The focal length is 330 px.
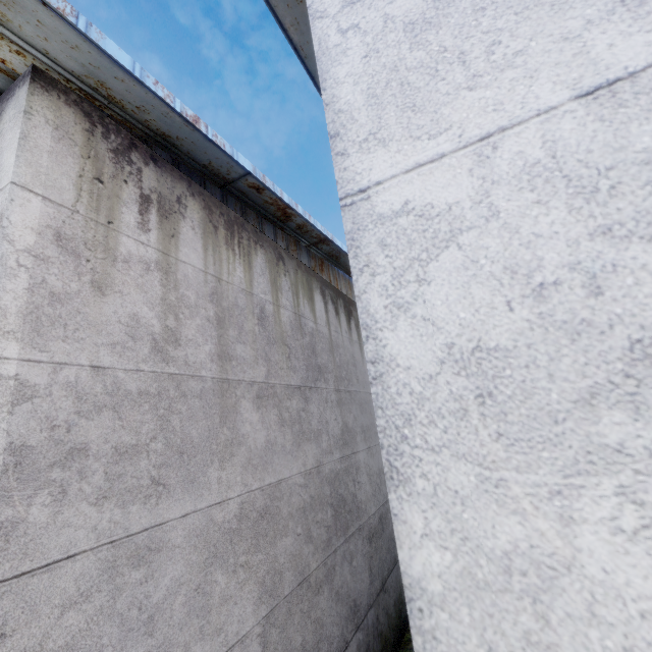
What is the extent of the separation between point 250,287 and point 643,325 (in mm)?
4789

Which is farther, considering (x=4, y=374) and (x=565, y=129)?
(x=4, y=374)

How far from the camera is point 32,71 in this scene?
9.43ft

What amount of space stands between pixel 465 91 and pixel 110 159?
12.2ft

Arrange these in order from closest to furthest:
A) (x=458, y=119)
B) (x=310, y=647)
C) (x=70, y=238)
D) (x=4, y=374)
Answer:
(x=458, y=119), (x=4, y=374), (x=70, y=238), (x=310, y=647)

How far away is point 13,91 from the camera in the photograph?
2.97 metres

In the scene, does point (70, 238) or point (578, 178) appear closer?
point (578, 178)

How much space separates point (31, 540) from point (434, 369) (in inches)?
113

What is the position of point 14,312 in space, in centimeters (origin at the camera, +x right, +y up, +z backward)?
(-225, 10, -235)

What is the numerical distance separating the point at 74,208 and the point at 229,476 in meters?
3.14

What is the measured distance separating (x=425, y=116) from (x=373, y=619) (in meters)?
7.92

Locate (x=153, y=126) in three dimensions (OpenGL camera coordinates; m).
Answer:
(-1.98, 2.28, -3.73)

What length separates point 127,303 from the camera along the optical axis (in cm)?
316

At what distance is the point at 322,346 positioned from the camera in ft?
22.7

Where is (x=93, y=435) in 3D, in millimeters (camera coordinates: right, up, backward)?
(-1867, -879, -2615)

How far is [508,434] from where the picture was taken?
2.48 ft

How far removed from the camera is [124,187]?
11.3ft

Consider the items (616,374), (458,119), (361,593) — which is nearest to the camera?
(616,374)

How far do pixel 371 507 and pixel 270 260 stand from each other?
5721 millimetres

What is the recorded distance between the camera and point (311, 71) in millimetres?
3426

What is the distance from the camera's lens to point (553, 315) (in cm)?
77

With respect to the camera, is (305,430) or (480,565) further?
(305,430)

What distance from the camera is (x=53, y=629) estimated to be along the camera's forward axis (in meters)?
2.13
